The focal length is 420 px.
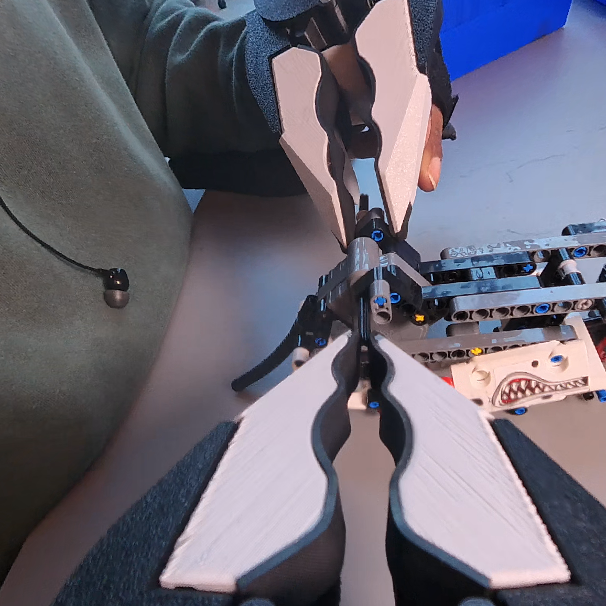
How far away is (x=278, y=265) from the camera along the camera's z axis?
13.10 inches

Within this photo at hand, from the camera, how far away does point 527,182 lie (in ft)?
1.112

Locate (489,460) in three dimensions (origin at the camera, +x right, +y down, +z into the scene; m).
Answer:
(0.038, 0.032, 0.076)

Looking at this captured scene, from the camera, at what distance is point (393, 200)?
18.2cm

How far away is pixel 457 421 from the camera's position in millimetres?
88

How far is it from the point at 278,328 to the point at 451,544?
22.7 cm

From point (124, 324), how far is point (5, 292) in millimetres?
62

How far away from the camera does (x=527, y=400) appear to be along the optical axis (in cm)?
16.0

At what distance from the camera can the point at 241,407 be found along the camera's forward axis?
0.793 feet

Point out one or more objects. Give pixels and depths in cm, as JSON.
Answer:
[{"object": "green sweatshirt", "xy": [24, 115], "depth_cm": 25.4}, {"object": "white panel", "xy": [536, 377], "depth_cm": 15.8}]

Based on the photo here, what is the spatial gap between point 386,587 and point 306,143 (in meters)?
0.195

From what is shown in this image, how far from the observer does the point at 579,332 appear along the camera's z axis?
15.9cm

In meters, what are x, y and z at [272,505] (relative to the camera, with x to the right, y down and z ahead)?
(-0.005, 0.036, 0.072)

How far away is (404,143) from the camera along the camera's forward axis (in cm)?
18.5

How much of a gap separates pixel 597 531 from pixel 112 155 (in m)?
0.318
